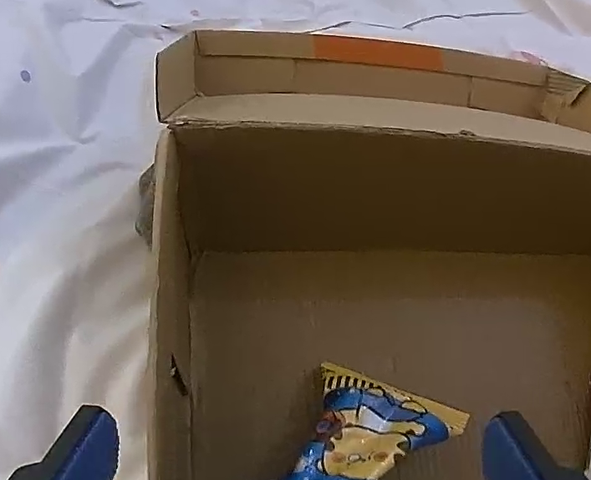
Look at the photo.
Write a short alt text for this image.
Blue and yellow packet in an open cardboard box
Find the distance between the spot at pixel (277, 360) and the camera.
roughly 249 millimetres
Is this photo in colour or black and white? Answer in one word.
Colour
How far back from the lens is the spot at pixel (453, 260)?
roughly 287 millimetres
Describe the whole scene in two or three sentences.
An open brown cardboard box sits on a wrinkled white cloth, with a shiny blue and yellow packet lying inside it. The box's far flap has an orange patch on it. Two dark gripper fingertips show at the bottom of the view, one on each side of the packet.
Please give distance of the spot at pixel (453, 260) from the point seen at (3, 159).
roughly 304 millimetres
